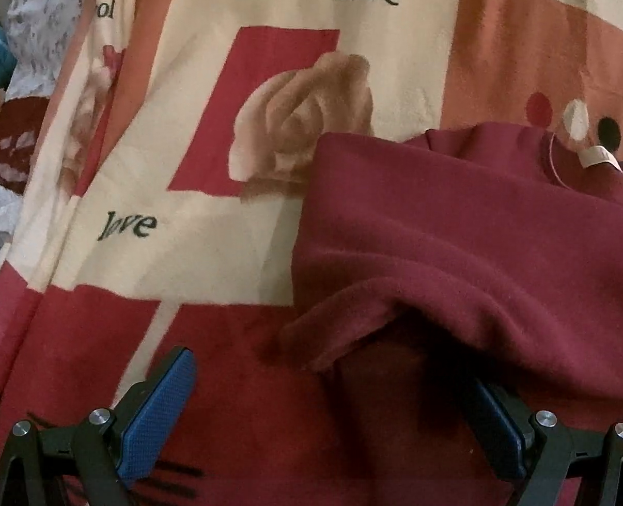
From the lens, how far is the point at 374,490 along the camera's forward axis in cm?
8.2

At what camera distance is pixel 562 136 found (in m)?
0.198

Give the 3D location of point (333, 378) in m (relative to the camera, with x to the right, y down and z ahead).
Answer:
(0.008, 0.047, 0.112)

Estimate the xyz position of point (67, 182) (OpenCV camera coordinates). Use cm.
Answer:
(-20.3, -6.2, 20.3)

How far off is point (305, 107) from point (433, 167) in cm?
12.0

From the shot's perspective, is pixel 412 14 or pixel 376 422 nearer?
pixel 376 422

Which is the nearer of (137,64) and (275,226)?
(275,226)

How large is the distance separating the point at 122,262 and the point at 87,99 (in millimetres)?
189

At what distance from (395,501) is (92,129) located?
321 mm

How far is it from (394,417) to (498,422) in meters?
0.038

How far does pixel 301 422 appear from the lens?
0.102 metres

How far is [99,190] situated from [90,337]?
0.398ft

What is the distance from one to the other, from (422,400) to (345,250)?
0.059 meters

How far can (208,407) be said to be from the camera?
0.355 ft

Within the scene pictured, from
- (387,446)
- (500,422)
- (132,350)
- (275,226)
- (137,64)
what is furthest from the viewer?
(137,64)

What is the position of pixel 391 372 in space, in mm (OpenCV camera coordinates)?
(28, 41, 103)

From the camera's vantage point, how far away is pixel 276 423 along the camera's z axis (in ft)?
0.336

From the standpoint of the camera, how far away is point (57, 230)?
18.8 cm

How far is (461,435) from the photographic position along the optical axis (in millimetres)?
86

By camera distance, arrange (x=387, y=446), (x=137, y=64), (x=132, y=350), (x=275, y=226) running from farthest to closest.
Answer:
1. (x=137, y=64)
2. (x=275, y=226)
3. (x=132, y=350)
4. (x=387, y=446)

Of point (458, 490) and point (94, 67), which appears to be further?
point (94, 67)

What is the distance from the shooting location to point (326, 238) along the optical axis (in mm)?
119

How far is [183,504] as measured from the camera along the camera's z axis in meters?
0.083
